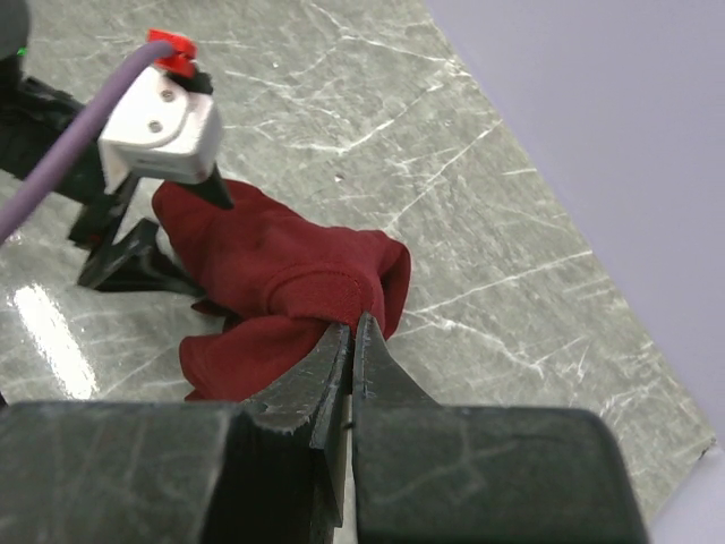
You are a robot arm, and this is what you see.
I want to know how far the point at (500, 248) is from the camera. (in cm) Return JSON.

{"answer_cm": 61.9}

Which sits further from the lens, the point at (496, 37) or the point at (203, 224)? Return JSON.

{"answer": "point at (496, 37)"}

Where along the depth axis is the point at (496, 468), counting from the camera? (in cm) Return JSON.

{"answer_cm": 3.1}

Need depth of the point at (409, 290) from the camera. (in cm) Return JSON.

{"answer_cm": 56.4}

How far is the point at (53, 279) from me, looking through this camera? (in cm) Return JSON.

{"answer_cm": 45.0}

